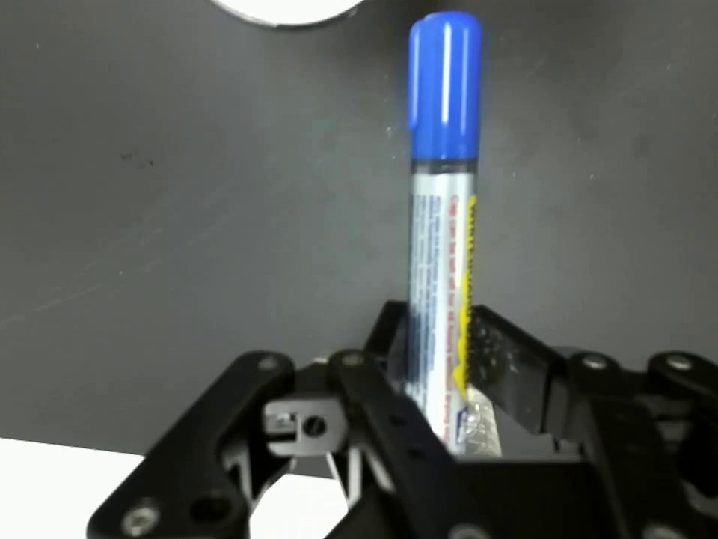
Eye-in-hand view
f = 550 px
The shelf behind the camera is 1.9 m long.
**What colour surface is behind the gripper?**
Dark grey

**Identify the one closer to the camera: the spot at <369, 367> or the spot at <38, 414>.**
The spot at <369, 367>.

**Can you tell how far the marker at <442, 224> is from the camera? Roughly is fine.**
About 15 centimeters.

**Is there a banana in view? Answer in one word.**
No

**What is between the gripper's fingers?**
It is a marker with a blue cap.

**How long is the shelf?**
The shelf is 1.9 m long.

